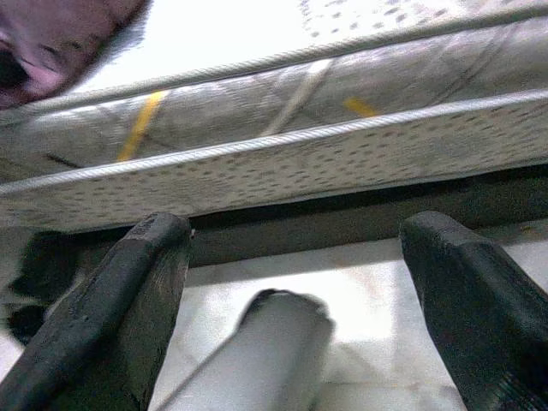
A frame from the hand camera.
Estimate depth: the spot at (x=348, y=388). Give it in centimetres.
54.3
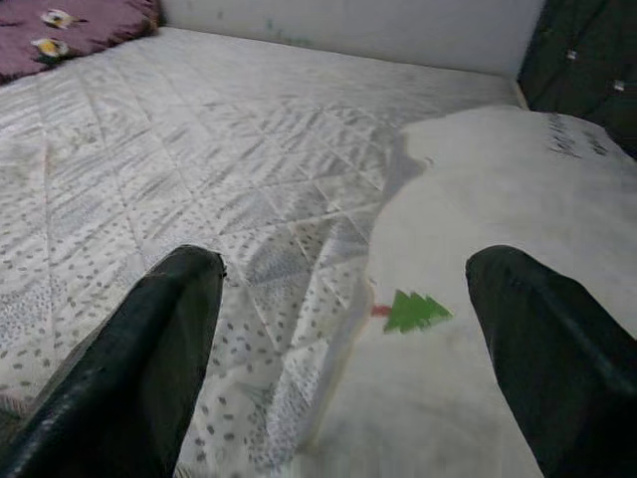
Estimate depth: the spot at (x=532, y=286). Give it in centimetres.
7.8
